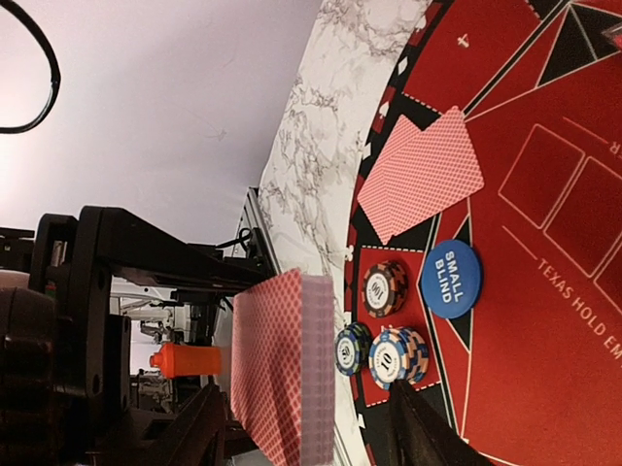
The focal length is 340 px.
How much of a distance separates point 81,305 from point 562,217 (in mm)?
206

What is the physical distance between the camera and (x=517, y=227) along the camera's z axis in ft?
0.504

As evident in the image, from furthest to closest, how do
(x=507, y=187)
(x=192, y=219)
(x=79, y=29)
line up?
(x=192, y=219) > (x=79, y=29) > (x=507, y=187)

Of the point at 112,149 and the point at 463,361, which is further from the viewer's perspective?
the point at 112,149

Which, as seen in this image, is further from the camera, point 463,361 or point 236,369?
point 463,361

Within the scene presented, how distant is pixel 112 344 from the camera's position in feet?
0.436

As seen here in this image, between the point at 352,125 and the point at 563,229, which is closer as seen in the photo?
the point at 563,229

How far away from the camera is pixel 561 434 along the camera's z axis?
10.6 centimetres

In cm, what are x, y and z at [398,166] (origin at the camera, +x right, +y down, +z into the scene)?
(7.5, -5.0, 25.1)

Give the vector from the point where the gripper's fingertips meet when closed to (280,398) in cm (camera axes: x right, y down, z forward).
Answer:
(-0.8, 0.1, 0.3)

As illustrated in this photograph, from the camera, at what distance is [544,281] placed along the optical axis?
0.135m

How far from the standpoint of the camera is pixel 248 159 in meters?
0.647

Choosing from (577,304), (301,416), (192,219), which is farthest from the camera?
(192,219)

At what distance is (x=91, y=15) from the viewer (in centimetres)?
38.9

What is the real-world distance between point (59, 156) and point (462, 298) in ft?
2.275

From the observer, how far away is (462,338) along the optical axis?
0.178 metres

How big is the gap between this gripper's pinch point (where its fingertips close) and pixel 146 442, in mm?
67

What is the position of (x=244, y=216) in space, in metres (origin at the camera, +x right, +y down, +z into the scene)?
(-0.122, -0.029, 0.695)

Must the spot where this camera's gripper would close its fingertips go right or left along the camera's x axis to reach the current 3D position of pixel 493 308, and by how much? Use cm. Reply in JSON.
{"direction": "right", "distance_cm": 10.4}

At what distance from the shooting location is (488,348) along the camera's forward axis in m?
0.160

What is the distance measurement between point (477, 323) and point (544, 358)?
0.048 meters

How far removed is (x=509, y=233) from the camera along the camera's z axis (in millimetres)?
158

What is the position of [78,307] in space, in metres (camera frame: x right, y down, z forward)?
(-0.076, 0.026, 0.094)

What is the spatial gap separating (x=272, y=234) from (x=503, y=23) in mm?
423

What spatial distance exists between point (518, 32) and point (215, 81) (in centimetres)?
49.3

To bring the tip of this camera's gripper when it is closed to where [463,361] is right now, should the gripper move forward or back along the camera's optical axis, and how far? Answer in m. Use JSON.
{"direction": "forward", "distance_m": 0.080}

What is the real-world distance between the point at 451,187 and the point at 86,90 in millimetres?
587
